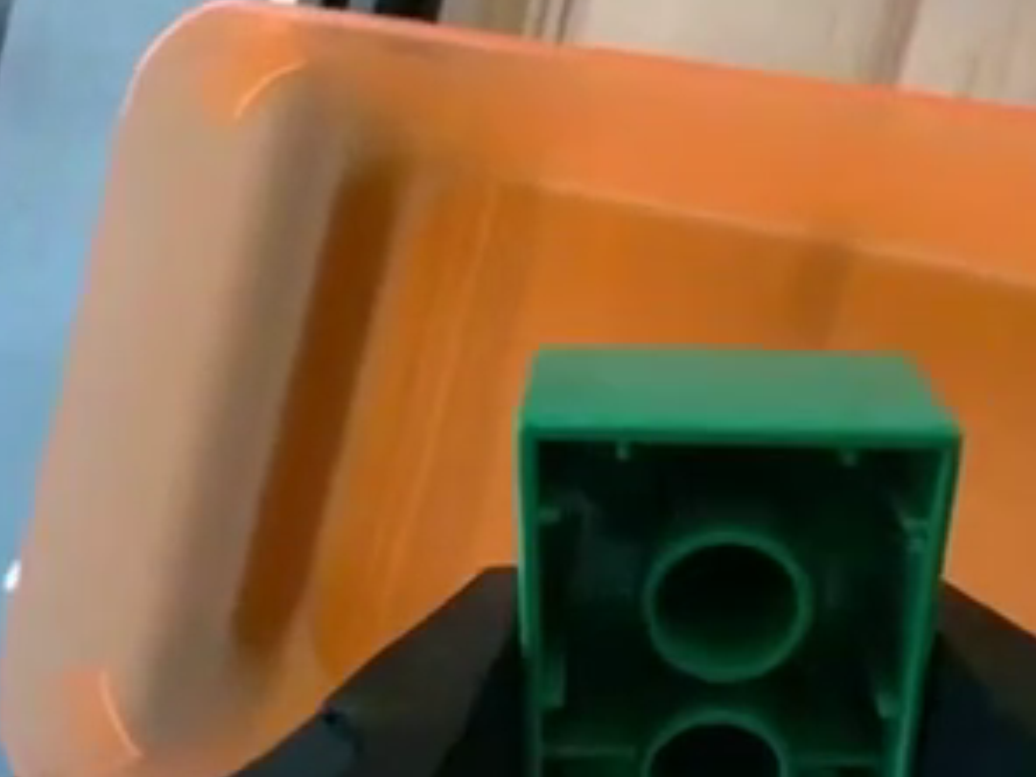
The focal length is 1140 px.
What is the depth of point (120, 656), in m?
0.197
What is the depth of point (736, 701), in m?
0.089
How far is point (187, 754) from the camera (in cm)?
20.3
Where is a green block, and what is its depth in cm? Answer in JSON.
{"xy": [729, 470], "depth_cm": 8.7}
